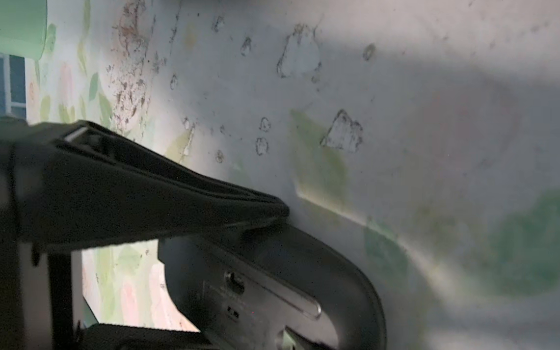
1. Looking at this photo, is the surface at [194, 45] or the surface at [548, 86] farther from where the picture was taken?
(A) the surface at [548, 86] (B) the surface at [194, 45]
B
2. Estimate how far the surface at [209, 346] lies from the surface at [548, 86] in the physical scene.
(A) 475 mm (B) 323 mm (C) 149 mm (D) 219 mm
C
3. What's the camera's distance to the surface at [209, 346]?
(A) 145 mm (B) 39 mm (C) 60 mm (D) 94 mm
A
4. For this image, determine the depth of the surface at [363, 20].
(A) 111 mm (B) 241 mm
A
